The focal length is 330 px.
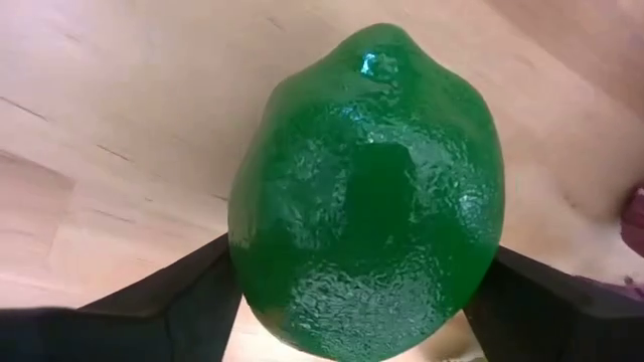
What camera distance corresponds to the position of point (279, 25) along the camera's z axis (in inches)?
3.79

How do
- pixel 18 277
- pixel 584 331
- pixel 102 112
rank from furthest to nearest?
pixel 18 277 > pixel 102 112 > pixel 584 331

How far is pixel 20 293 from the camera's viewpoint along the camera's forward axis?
0.12 m

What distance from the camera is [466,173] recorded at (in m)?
0.07

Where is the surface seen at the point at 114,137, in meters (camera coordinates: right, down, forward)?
(-0.065, -0.015, 0.102)

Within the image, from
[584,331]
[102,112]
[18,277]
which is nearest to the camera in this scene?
[584,331]

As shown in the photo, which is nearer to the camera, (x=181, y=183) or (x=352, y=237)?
(x=352, y=237)

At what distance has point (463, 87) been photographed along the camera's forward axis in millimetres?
72

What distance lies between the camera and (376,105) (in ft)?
0.20

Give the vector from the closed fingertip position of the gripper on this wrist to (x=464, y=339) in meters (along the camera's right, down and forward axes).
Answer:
(0.077, 0.075, 0.085)

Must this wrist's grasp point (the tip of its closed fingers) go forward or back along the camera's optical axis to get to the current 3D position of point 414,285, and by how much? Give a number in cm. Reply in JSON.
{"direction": "back", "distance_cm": 3.7}

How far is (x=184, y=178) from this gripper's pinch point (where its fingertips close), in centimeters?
6.1

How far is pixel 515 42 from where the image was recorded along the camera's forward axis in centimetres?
11.3

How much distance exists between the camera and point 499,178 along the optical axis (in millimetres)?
73

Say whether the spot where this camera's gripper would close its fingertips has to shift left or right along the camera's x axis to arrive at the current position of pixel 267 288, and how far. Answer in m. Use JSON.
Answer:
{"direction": "left", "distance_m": 0.023}

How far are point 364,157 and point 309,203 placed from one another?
0.01 metres

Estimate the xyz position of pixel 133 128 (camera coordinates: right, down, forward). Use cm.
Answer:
(-5.9, -1.7, 10.2)

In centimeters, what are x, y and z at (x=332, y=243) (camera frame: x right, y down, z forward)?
(0.3, 1.2, 6.7)

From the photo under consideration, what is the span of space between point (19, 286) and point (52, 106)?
75 millimetres

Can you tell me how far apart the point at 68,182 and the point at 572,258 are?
0.785 ft

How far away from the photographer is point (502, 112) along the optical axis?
0.411ft

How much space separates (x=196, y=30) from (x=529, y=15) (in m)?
0.11

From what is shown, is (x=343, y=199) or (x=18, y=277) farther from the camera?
(x=18, y=277)

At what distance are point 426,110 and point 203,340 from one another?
6.9 cm

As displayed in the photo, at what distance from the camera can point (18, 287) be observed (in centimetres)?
12.2

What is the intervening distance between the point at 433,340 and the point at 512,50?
159 mm

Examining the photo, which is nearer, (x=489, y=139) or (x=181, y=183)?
(x=489, y=139)
